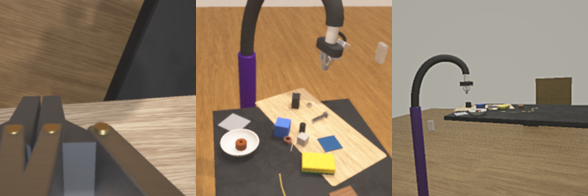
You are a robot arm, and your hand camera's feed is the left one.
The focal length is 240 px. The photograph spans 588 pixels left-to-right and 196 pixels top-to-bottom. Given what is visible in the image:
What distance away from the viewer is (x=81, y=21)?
106.4cm

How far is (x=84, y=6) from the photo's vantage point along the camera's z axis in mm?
1036

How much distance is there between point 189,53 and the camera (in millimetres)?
212

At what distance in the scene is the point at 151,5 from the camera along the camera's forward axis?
0.195 metres

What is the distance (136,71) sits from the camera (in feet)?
0.702

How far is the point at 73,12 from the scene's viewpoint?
1.041m

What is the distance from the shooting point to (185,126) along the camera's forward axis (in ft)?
0.815

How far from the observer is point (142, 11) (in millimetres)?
209
